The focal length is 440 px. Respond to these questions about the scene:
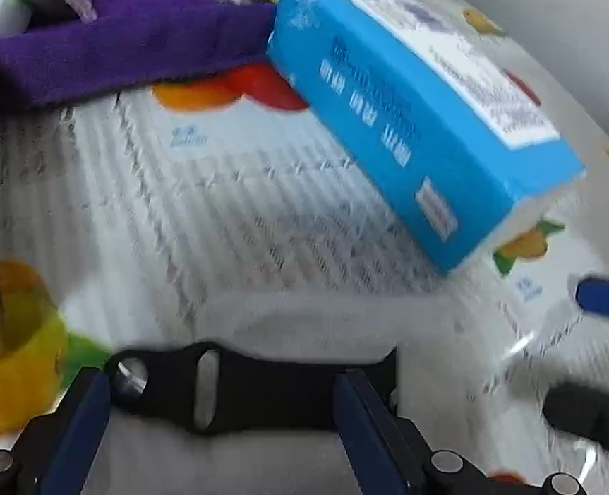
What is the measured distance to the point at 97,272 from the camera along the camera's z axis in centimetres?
13.5

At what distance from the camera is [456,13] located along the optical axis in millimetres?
430

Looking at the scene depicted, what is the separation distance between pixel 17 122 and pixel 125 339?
120 millimetres

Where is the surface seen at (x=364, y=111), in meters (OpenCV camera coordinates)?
(0.028, -0.059, 0.184)

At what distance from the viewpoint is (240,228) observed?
0.163m

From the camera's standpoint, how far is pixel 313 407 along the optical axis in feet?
0.427

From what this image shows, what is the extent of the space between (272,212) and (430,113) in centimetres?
7.4

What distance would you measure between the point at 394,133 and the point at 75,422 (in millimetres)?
154

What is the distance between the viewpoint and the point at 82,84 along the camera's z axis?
0.539 ft

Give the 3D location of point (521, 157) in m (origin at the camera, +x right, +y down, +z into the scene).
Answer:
(0.084, -0.034, 0.149)

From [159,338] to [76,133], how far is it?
10.3 cm

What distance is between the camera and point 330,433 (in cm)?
12.7

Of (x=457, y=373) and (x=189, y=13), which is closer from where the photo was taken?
(x=457, y=373)

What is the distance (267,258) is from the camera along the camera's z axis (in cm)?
15.9

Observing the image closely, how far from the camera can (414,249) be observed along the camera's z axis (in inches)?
7.27

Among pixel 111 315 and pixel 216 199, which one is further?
pixel 216 199
